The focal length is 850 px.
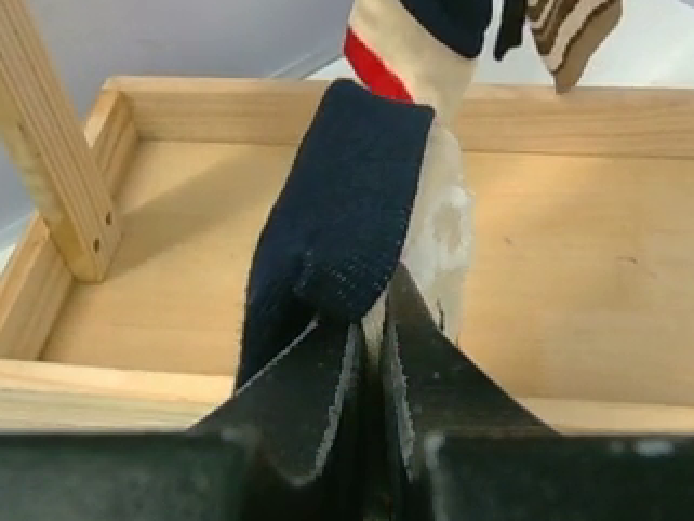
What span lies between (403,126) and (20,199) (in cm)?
53.2

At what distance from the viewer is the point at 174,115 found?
0.57m

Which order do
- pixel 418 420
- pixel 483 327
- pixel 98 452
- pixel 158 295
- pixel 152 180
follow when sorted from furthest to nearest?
1. pixel 152 180
2. pixel 158 295
3. pixel 483 327
4. pixel 418 420
5. pixel 98 452

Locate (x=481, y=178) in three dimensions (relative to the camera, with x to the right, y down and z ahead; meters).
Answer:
(0.087, -0.054, 0.544)

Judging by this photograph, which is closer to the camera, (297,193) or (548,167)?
(297,193)

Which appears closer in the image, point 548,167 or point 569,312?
point 569,312

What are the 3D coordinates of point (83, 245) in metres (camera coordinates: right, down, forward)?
(-0.152, -0.010, 0.497)

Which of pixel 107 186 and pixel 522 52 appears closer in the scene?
pixel 107 186

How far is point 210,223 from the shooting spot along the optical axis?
1.782 feet

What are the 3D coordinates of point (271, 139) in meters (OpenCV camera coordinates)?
(-0.052, -0.084, 0.579)

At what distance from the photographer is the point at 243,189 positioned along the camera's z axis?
0.56 m

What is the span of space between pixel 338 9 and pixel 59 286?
0.35 metres

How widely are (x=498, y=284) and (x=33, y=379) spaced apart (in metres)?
0.25

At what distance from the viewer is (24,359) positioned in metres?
0.47

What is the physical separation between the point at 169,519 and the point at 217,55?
0.66m

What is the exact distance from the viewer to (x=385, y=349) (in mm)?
109

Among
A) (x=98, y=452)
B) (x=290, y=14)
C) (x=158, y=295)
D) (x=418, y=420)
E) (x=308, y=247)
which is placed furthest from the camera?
(x=290, y=14)

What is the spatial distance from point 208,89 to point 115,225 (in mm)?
107

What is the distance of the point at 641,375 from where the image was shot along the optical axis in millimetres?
446

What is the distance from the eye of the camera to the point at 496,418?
0.08m

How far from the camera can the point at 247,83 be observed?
1.826 feet

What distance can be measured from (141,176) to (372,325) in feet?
1.59

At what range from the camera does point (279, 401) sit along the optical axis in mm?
90
